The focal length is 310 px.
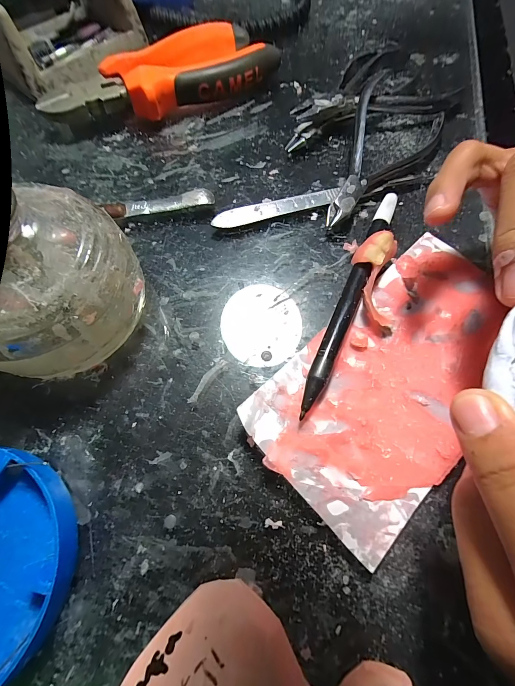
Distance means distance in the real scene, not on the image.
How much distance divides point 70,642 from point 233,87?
0.967ft

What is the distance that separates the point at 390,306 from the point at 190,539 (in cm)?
13.5

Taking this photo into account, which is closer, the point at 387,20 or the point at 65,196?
the point at 65,196

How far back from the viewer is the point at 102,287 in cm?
11.4

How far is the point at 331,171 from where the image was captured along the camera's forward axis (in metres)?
0.192

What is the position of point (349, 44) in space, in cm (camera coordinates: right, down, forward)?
(7.7, -25.0, 25.6)

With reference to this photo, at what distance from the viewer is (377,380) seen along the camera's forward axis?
0.448 feet

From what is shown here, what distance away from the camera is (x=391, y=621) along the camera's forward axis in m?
0.108

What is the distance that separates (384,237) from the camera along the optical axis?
15.2cm

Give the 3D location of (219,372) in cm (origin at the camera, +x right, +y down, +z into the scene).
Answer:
(-1.7, 1.3, 13.9)

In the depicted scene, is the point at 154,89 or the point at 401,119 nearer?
the point at 154,89

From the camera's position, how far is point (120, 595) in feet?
0.351

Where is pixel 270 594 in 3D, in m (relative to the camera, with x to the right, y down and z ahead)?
(0.005, 0.091, 0.110)

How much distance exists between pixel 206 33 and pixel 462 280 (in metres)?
0.239

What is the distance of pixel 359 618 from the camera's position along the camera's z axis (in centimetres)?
10.9

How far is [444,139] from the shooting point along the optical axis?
0.203 m

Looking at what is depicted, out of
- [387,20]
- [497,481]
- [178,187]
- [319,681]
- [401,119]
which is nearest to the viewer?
[497,481]

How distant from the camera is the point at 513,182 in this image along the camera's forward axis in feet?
0.316

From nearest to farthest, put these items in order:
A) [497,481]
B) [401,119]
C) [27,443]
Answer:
[497,481]
[27,443]
[401,119]

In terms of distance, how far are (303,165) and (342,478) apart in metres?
0.182

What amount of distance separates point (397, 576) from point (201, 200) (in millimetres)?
196

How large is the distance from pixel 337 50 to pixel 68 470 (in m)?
0.347

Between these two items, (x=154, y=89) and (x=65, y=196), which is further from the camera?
(x=154, y=89)
